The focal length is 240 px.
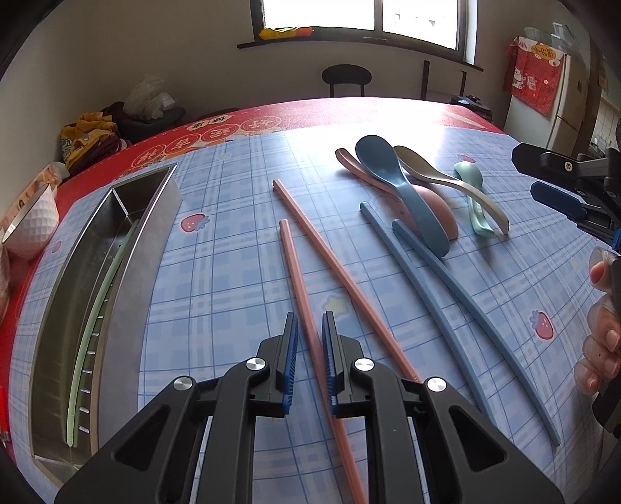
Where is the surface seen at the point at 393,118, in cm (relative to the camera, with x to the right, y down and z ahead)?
(15.3, -25.2, 36.0)

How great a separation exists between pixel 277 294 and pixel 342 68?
3.959ft

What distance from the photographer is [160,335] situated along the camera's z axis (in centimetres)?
12.7

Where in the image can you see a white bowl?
(31, 225)

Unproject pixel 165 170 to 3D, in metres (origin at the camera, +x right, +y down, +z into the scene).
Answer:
(-0.140, -0.085, 0.192)

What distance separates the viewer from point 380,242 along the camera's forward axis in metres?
0.17

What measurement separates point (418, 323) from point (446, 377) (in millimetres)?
37

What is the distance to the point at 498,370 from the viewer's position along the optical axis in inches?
3.84

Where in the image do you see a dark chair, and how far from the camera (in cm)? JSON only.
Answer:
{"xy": [346, 78], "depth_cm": 91.1}

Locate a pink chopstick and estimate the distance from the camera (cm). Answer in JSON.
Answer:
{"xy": [295, 271], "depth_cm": 15.1}

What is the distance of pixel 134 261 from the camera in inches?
4.94

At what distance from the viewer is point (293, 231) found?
0.18 m

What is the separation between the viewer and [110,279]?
0.508ft

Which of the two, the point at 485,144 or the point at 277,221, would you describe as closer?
the point at 277,221

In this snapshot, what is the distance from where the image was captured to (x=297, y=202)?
0.661ft

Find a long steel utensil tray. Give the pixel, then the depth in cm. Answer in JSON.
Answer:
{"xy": [148, 240], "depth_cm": 14.7}

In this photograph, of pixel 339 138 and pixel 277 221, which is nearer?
pixel 277 221

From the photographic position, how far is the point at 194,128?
395 mm

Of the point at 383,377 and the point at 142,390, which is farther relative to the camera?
the point at 142,390

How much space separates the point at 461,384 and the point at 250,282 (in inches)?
5.66

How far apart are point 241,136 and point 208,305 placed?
28.8cm
